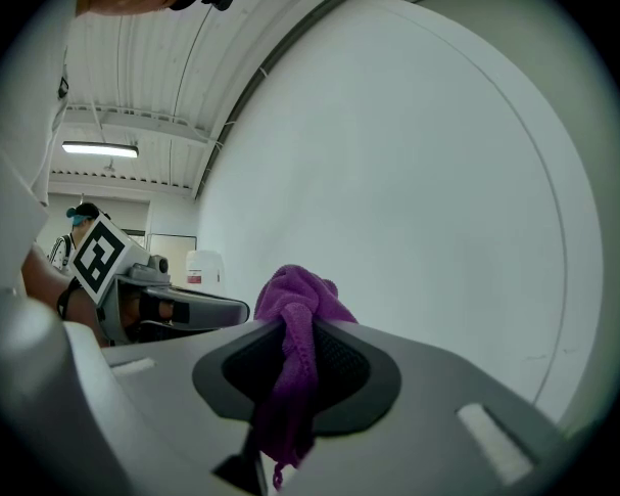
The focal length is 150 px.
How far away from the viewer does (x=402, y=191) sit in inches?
10.17

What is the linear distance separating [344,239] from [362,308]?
156 millimetres

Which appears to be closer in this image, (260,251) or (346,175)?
(346,175)

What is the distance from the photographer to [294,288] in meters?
0.112

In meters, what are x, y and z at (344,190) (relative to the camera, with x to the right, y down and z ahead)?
(0.084, -0.137, 0.352)

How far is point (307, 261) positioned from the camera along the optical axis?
0.434m

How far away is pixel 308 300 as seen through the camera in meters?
0.109

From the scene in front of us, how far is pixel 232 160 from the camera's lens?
1.137 m

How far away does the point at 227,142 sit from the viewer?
145.8cm

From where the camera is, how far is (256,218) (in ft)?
2.235

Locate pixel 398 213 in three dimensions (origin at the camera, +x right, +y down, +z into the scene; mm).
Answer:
(168, -64, 265)

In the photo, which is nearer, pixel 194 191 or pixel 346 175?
pixel 346 175

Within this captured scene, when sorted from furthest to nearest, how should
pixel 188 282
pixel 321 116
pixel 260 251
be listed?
pixel 188 282 > pixel 260 251 > pixel 321 116

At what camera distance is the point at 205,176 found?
248.8cm

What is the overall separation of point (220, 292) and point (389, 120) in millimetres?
1431

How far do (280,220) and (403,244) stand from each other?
408mm

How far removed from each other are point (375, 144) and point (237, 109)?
1865 millimetres
